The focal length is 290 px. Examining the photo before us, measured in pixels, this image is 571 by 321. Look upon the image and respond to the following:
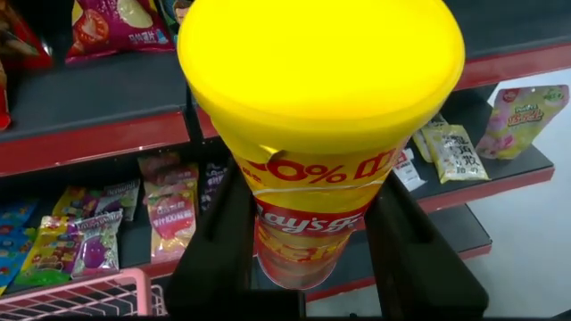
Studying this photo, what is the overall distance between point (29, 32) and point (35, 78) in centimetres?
8.5

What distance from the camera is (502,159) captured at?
81.0 cm

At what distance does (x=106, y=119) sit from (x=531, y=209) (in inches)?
64.92

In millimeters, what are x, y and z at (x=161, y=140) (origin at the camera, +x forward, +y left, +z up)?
(370, 160, 33)

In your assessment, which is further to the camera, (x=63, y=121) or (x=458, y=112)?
(x=458, y=112)

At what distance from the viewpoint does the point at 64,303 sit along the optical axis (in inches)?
18.08

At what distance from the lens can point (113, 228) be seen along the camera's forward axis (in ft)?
2.240

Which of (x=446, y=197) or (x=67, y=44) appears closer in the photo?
(x=67, y=44)

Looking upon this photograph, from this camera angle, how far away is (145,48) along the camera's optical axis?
1.479 feet

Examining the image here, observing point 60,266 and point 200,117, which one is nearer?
point 200,117

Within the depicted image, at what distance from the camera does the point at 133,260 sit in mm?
665

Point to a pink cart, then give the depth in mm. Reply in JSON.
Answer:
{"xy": [80, 299], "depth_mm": 459}

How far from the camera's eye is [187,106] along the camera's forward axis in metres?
0.365

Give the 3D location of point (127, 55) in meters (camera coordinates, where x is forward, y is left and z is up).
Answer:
(0.457, 0.255, 0.177)

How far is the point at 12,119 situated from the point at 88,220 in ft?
1.324

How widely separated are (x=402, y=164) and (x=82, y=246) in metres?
0.808

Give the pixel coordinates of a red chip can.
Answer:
[322, 98]

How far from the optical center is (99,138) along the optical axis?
0.355m

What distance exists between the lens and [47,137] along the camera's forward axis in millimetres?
346
